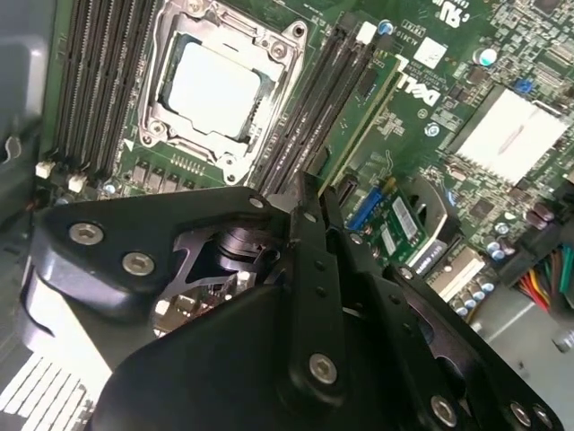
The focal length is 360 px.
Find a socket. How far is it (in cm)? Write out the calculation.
Location: (215, 90)
Edge pixels: (145, 75), (284, 107)
Size in pixels = √((284 − 145)² + (107 − 75)²) = 143 px
Actual size ≈ 7.9 cm
Distance from the camera = focal length × actual size ÷ size in pixels = 360 × 7.9 ÷ 143 = 19.9 cm
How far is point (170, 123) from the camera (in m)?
0.205
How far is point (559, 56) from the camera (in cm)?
18.2
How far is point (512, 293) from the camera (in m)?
0.247
